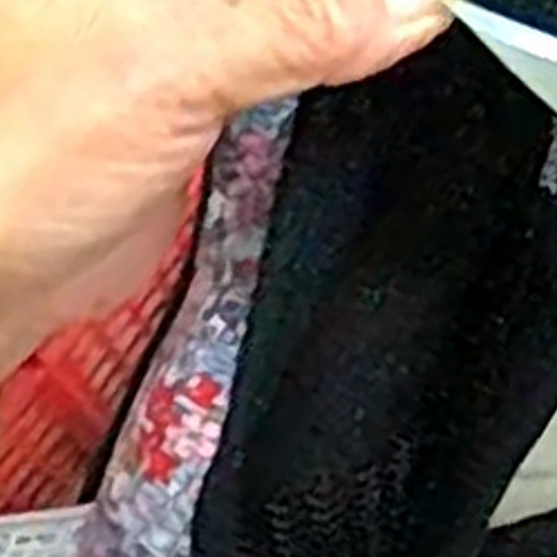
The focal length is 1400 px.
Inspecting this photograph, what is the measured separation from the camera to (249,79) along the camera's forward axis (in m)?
0.212

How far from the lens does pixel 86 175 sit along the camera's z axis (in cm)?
20.5

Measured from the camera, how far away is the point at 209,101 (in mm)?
209

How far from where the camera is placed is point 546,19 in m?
0.226

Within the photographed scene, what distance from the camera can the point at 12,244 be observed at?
0.211m

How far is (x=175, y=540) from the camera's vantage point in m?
0.306

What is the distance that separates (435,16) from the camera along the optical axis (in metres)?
0.223

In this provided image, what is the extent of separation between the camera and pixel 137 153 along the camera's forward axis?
206mm
